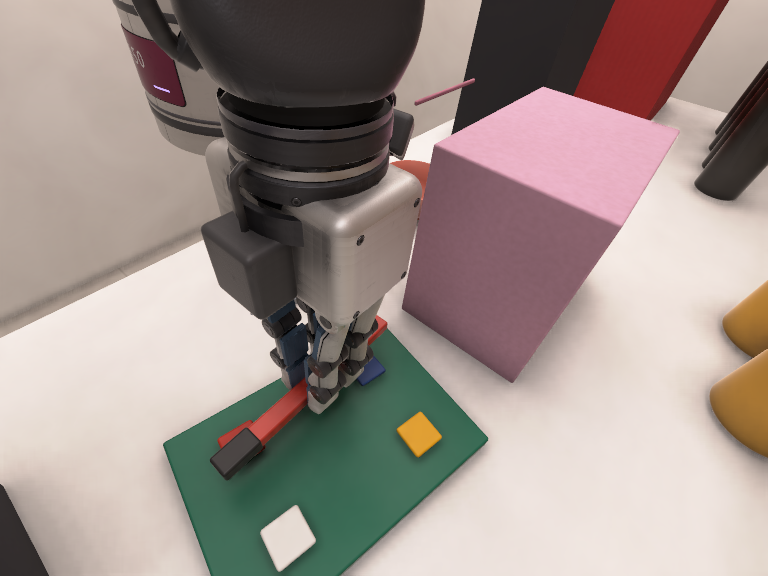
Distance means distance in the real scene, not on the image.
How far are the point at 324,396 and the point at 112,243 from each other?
1476 mm

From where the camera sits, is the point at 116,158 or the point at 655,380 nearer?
the point at 655,380

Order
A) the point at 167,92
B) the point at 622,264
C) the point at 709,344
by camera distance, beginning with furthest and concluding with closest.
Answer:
1. the point at 167,92
2. the point at 622,264
3. the point at 709,344

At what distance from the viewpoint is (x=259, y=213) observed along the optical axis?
134 mm

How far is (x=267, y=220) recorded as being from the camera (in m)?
0.134

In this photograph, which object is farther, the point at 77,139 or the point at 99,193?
the point at 99,193

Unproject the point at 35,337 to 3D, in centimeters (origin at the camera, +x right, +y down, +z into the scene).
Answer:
(-30.8, 4.4, 32.3)

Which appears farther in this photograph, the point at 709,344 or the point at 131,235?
the point at 131,235

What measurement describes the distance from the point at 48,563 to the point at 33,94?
1.254 meters

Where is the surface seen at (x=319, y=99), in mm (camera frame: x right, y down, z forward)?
(-19, -56, 108)

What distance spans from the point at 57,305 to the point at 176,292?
4.163ft

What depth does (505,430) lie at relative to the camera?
0.304 m

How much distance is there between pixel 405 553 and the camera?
0.240 m

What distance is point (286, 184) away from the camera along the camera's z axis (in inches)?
4.95

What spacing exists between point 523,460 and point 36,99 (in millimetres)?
1412

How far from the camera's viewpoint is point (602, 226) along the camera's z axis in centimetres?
21.2

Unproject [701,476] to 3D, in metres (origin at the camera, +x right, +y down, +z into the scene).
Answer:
(0.255, 0.151, 0.293)

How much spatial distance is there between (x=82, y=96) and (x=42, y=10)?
0.660 ft

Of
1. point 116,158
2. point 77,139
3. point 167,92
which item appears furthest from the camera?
point 116,158

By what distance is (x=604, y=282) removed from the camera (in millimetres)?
445

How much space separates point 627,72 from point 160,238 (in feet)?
5.177

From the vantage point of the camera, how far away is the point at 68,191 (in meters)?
1.147

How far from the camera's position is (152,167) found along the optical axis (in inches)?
51.38
